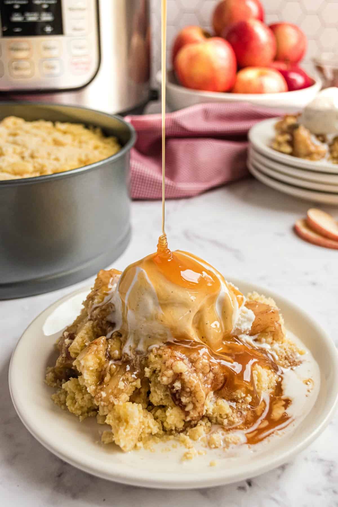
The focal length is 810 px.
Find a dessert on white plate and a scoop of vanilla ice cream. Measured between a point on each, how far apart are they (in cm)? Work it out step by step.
Dessert on white plate: at (176, 358), depth ~ 41.0 cm
Scoop of vanilla ice cream: at (176, 304), depth ~ 41.8 cm
Gap in the image plane ~ 2.7 cm
Depth gap = 41.8 - 41.0 = 0.8 cm
Distance = sqrt(gap in the image plane**2 + depth gap**2) = sqrt(2.7**2 + 0.8**2) = 2.8 cm
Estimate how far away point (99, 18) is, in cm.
60.9
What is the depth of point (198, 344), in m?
0.42
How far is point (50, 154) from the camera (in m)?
0.53
